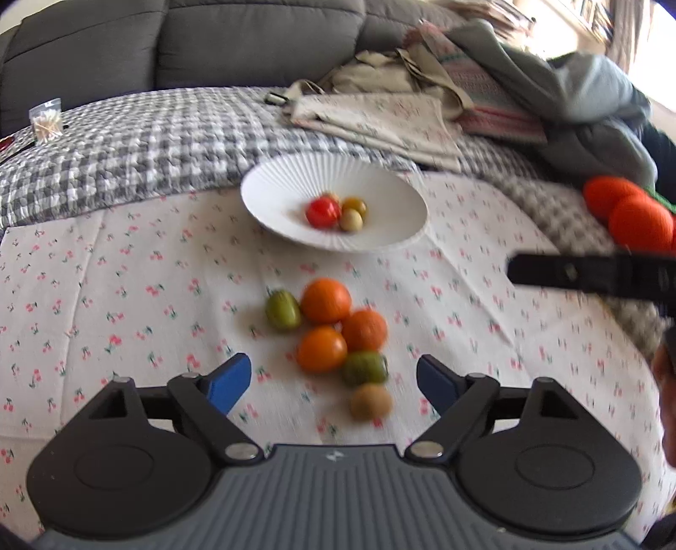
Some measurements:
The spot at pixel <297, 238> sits 283 mm from the camera.
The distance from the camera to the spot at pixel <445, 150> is 499 mm.
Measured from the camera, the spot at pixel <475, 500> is 44 mm away.
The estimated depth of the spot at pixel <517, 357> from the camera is 264 mm.
